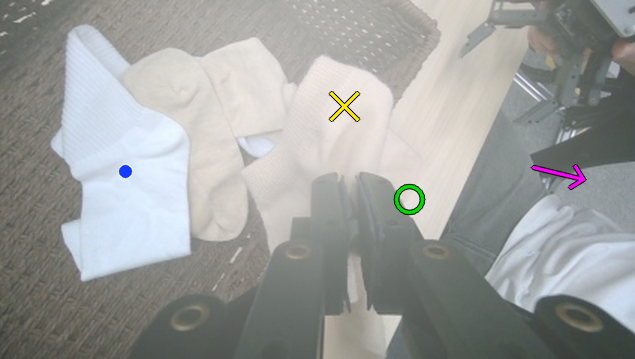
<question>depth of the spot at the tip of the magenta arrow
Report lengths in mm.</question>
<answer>1338 mm from the camera.</answer>
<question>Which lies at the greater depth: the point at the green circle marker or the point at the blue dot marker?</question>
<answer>The point at the green circle marker is more distant.</answer>
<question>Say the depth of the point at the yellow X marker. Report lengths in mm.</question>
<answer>126 mm or so.</answer>
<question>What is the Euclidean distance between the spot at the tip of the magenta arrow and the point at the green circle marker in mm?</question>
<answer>1398 mm</answer>
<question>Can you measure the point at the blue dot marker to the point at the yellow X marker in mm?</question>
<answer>Looks like 214 mm.</answer>
